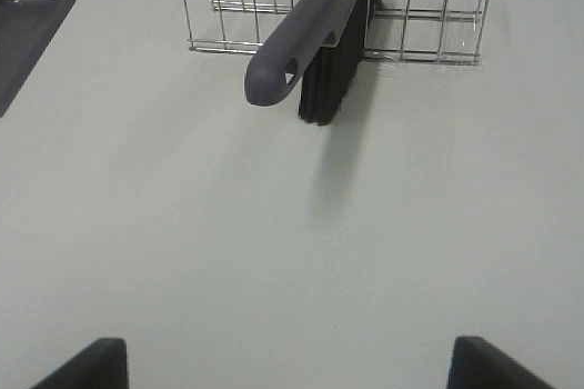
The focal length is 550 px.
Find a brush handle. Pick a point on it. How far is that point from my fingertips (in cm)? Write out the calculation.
Where the fingertips would meet: pixel (287, 376), depth ≈ 12.0 cm
Brush handle: pixel (314, 23), depth ≈ 37.8 cm
Ahead = object depth − fingertip depth = 37.8 − 12.0 = 25.8 cm
Right of the fingertips ≈ 1.9 cm
Down from the fingertips ≈ -17.2 cm
Straight-line distance = √(ahead² + right² + down²) = √(25.8² + 1.9² + (-17.2)²) = 31.1 cm
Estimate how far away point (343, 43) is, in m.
0.484
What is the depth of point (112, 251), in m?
0.429
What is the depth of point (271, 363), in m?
0.364
